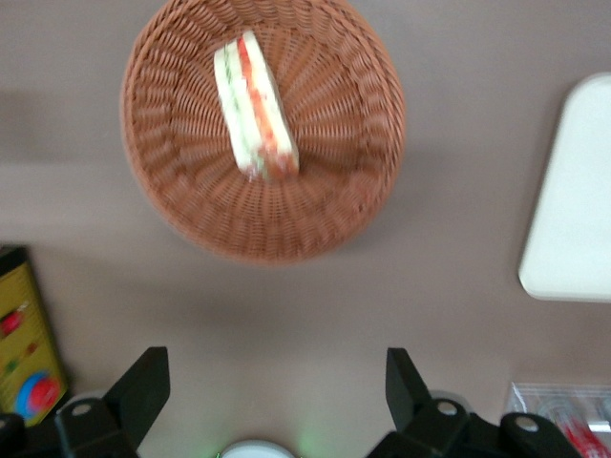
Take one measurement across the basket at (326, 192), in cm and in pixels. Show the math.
Physical size: about 29.2 cm
Edge pixels: (122, 131), (404, 131)
Apparent size = 404 - 122 = 282 px
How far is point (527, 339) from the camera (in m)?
0.524
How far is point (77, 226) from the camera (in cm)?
49.5
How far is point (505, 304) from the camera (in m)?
0.505
